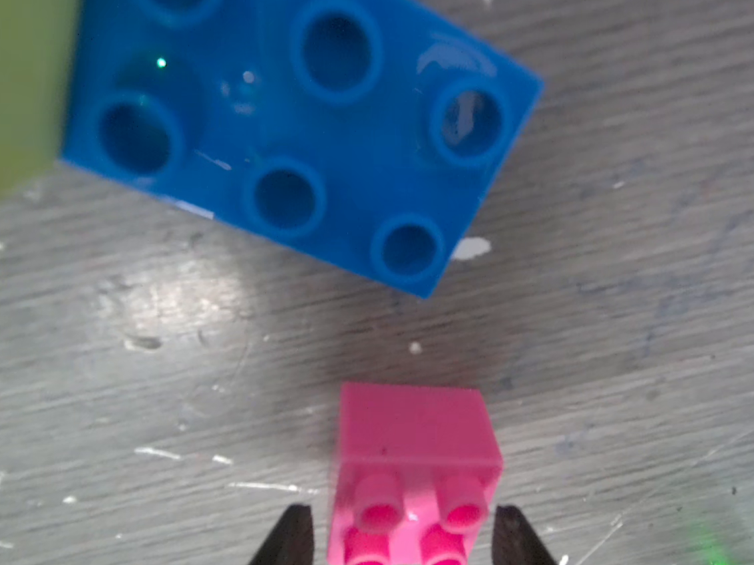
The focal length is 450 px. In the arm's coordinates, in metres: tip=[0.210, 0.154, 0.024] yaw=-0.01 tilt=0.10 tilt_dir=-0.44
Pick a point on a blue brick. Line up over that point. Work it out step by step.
Blue brick: at (296, 103)
Where the gripper would land: (416, 527)
Error right in the picture: about -0.014 m
Error up in the picture: about 0.082 m
Picture right, in the arm's axes = (cos(yaw), sin(yaw)) = (cos(-0.01), sin(-0.01)) = (1.000, -0.010)
Picture up, in the arm's axes = (-sin(yaw), cos(yaw)) = (0.010, 1.000)
Move = error right * picture right + error up * picture up = -0.014 * (1.000, -0.010) + 0.082 * (0.010, 1.000) = (-0.013, 0.082) m
New position = tip + move = (0.210, 0.154) + (-0.013, 0.082) = (0.197, 0.236) m
Distance to move = sqrt((-0.013)^2 + 0.082^2) = 0.083 m
Lined up already (within 0.02 m)? 0.083 >= 0.02, so no
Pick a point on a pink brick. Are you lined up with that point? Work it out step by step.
Pink brick: at (412, 463)
Where the gripper would land: (416, 527)
Error right in the picture: about 0.000 m
Error up in the picture: about 0.021 m
Picture right, in the arm's axes = (cos(yaw), sin(yaw)) = (cos(-0.01), sin(-0.01)) = (1.000, -0.010)
Picture up, in the arm's axes = (-sin(yaw), cos(yaw)) = (0.010, 1.000)
Move = error right * picture right + error up * picture up = 0.000 * (1.000, -0.010) + 0.021 * (0.010, 1.000) = (0.000, 0.021) m
New position = tip + move = (0.210, 0.154) + (0.000, 0.021) = (0.210, 0.175) m
Distance to move = sqrt(0.000^2 + 0.021^2) = 0.021 m
Lined up (within 0.02 m)? 0.021 >= 0.02, so no
